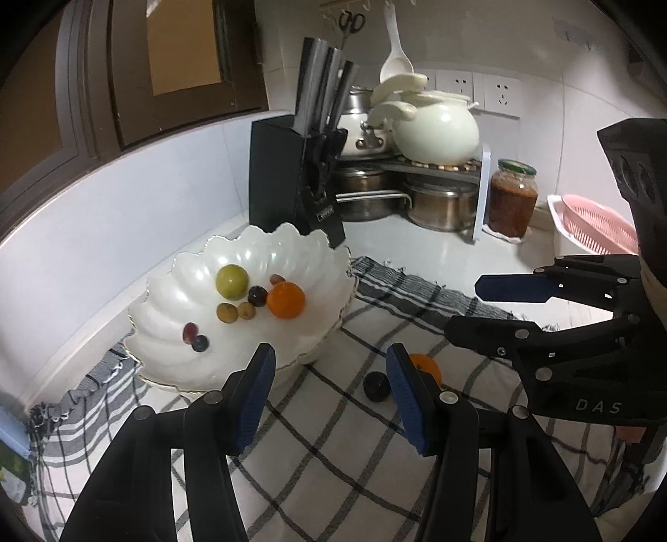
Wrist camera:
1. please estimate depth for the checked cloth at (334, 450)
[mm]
183 millimetres
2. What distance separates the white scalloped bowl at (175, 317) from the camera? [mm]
304 millimetres
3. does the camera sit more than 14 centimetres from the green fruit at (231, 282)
Yes
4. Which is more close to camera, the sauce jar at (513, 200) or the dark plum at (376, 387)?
The dark plum
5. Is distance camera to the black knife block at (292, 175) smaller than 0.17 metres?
No
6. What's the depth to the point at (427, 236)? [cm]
44.5 centimetres
